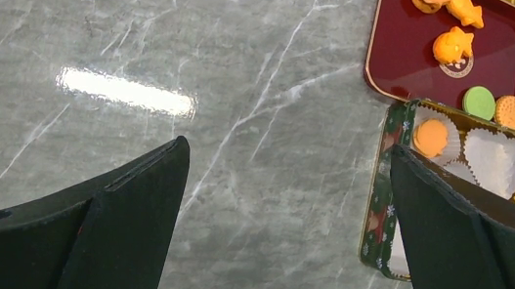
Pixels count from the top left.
Operator: Which side should I shove the green round from, right or left, so it slides out of the frame across the more distant side edge?
Robot: right
Operator: Using clock directions with 12 straight ahead, is the orange sandwich cookie at pixel (512, 114) nearer 9 o'clock or 3 o'clock for someone behind the camera facing the same way?
Robot: 3 o'clock
Operator: If the image is split into two equal columns numbered 0 and 1 from the left, which holds the orange fish-shaped cookie at pixel (453, 44), column 1 or column 0?
Robot: column 1
